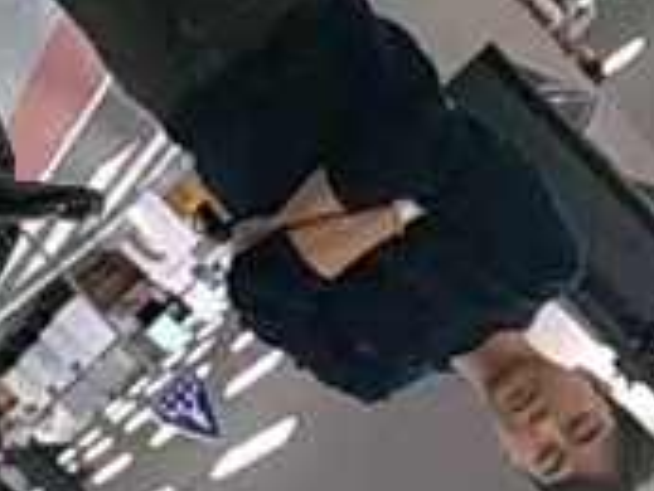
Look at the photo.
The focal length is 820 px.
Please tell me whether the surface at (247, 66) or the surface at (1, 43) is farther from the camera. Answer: surface at (1, 43)
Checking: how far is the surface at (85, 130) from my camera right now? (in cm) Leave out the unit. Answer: 482
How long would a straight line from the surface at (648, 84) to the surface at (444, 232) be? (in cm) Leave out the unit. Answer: 686
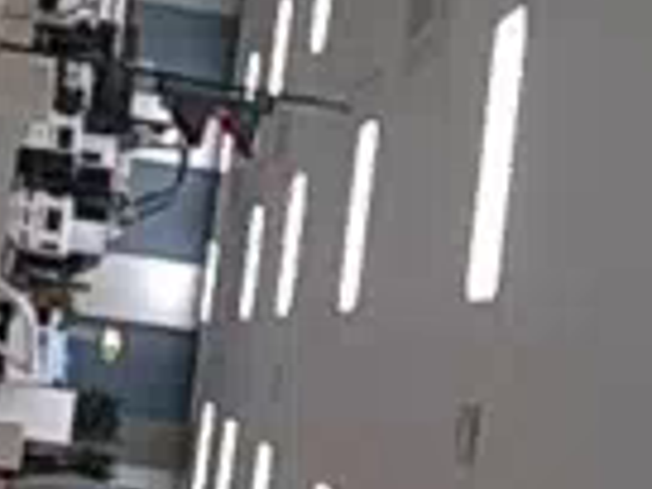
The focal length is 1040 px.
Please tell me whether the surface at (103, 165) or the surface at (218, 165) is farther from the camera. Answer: surface at (218, 165)
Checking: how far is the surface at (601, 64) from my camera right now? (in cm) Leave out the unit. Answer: 396
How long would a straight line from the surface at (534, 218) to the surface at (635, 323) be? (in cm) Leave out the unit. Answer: 99
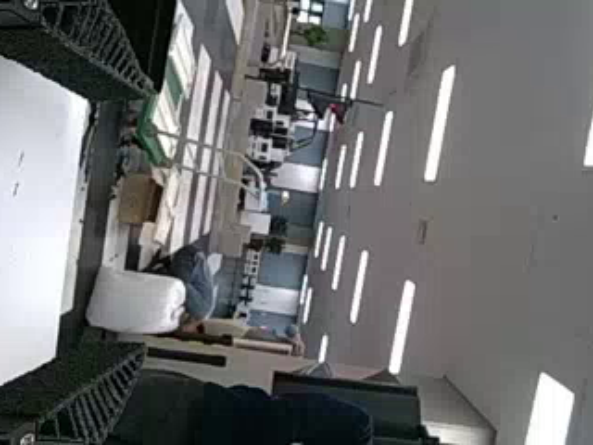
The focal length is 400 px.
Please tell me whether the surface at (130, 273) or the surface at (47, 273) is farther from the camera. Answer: surface at (130, 273)
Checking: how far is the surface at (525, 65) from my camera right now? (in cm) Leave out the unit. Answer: 303
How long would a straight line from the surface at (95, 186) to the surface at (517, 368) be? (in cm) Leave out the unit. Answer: 281
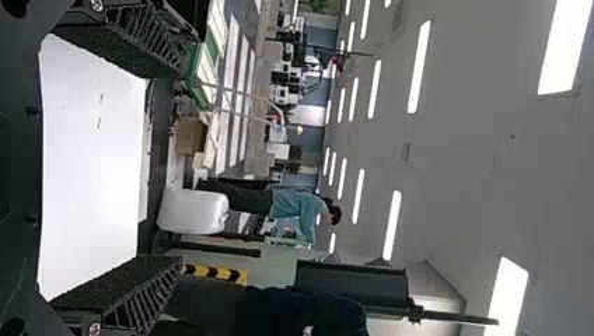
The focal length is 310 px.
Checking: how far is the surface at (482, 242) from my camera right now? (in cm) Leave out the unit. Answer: 251
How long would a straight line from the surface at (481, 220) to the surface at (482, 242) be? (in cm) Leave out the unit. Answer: 19
